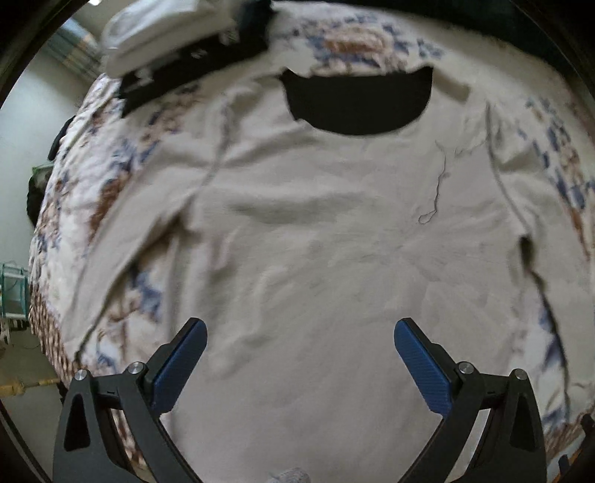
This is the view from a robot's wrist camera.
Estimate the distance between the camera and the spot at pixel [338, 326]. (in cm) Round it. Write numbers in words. seventeen centimetres
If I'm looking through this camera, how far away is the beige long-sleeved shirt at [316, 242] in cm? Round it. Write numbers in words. eighteen centimetres
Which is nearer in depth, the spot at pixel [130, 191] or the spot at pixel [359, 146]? the spot at pixel [359, 146]
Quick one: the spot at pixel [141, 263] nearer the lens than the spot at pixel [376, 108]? nope
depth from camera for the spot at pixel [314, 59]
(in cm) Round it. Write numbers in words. twenty-two centimetres
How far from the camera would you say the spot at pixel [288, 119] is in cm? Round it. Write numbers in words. twenty-one centimetres
